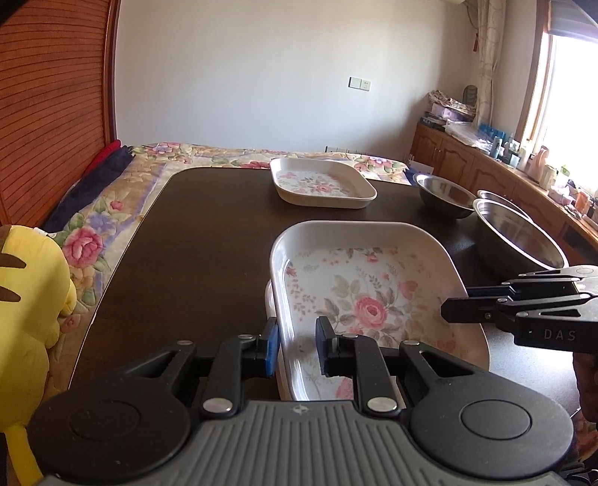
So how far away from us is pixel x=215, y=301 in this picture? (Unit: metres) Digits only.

0.214

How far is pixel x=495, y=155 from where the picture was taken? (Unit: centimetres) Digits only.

138.8

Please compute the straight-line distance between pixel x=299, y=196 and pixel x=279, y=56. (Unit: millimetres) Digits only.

1858

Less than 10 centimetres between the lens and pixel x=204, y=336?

no

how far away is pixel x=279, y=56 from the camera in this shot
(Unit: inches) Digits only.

62.6

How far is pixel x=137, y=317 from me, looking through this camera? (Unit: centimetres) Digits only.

18.6

